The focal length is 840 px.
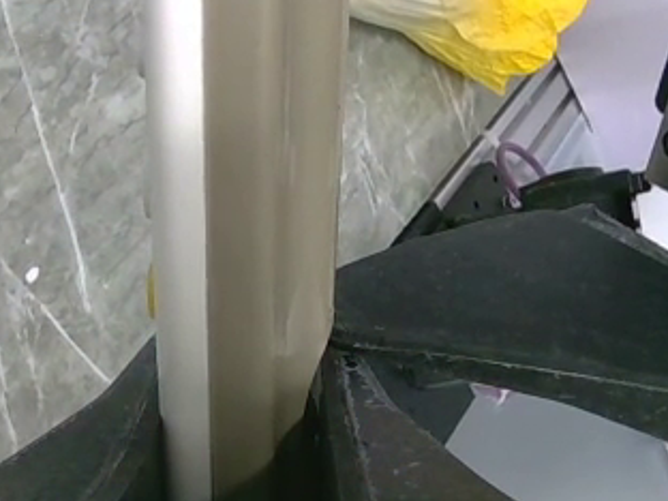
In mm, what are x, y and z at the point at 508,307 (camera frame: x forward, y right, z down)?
(142, 29, 9)

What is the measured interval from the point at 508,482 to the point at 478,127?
0.907ft

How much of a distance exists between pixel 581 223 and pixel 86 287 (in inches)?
11.09

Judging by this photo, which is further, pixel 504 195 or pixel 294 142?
pixel 504 195

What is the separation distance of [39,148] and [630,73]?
576 mm

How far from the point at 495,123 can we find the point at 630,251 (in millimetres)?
554

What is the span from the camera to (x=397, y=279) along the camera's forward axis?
146 mm

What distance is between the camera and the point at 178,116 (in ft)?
0.278

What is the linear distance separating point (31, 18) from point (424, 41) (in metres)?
0.300

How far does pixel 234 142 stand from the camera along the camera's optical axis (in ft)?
0.282

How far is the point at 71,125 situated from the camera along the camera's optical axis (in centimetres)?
40.2

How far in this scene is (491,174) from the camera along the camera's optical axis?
2.180 feet

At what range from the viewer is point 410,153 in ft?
1.981

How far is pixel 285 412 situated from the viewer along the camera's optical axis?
10.4cm

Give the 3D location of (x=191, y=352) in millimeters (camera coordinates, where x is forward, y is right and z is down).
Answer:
(96, -16, 12)

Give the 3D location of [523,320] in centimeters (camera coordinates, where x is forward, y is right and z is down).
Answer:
(14.0, 3.1, 1.1)

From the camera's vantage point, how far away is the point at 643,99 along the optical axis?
0.783 metres

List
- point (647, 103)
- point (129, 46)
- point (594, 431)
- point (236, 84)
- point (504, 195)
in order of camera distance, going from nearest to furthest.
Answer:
1. point (236, 84)
2. point (129, 46)
3. point (504, 195)
4. point (594, 431)
5. point (647, 103)

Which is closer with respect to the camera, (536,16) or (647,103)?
(536,16)

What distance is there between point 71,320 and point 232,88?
0.324 meters

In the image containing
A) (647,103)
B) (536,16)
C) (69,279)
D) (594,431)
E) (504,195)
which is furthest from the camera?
(647,103)

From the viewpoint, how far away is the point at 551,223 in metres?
0.164
